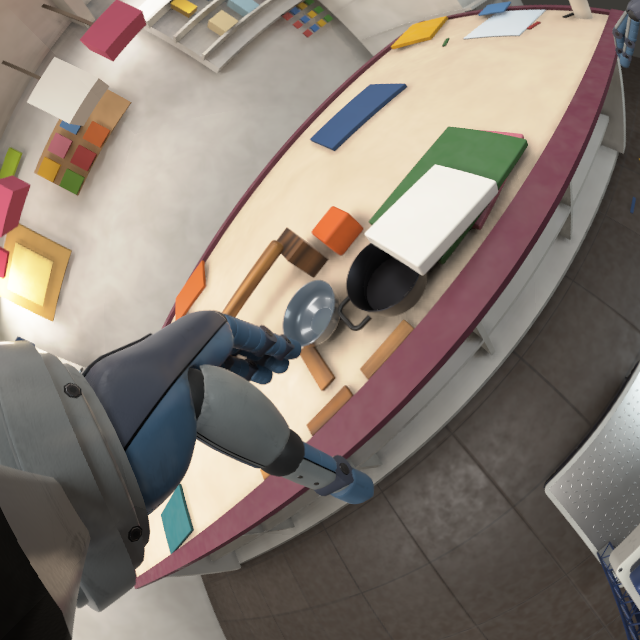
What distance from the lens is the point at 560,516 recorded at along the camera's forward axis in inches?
22.26

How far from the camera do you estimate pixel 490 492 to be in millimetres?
821

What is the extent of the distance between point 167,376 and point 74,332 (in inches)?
133.86

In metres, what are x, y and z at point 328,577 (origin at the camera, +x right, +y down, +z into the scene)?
(0.048, 1.466, 1.076)

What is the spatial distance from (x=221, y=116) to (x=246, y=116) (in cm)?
22.5

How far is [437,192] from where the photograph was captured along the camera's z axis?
0.421 meters

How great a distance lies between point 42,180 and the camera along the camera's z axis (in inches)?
50.62

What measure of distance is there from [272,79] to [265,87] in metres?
0.106

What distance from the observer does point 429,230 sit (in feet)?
1.300

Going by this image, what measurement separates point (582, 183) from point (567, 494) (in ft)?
3.930

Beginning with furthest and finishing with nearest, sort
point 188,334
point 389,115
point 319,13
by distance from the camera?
point 319,13
point 389,115
point 188,334

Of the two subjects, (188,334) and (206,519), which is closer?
(188,334)

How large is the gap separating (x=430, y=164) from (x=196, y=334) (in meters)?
0.613

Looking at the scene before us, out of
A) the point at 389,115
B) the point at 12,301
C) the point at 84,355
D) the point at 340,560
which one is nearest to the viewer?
the point at 389,115

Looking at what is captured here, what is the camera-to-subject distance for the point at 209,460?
0.731 m

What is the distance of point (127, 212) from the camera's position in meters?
1.907

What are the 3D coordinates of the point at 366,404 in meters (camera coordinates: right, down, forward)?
(0.076, 0.138, 0.430)

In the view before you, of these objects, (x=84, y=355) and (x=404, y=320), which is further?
(x=84, y=355)

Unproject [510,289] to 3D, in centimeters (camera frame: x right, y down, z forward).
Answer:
(69.6, -11.1, 83.3)

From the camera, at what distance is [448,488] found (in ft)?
3.118

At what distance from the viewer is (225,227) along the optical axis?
4.566ft

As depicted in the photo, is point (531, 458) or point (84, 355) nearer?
point (531, 458)

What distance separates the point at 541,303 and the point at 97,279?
11.033ft
